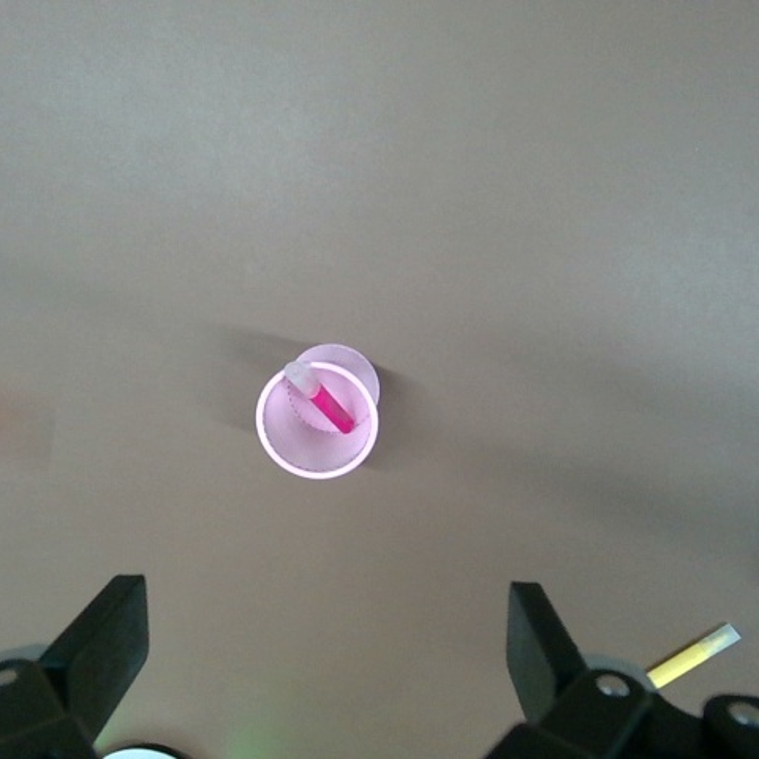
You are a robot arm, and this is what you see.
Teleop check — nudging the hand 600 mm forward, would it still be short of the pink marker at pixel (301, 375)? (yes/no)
No.
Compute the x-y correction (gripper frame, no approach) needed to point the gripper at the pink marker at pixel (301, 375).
Move the gripper 3.6 cm to the left and 4.6 cm up.
